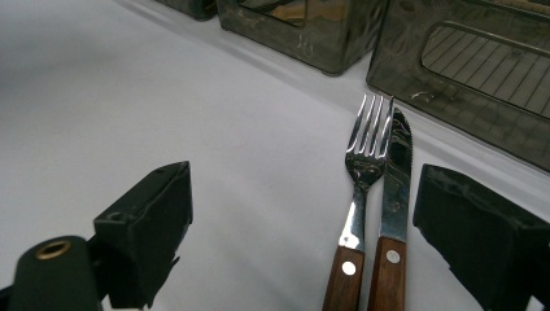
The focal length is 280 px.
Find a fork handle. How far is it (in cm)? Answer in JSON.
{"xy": [343, 294], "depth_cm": 11.8}
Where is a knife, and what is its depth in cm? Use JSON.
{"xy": [387, 298], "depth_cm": 11.7}
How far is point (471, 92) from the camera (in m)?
0.169
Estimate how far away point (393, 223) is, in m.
0.142
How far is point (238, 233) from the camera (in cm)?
14.6
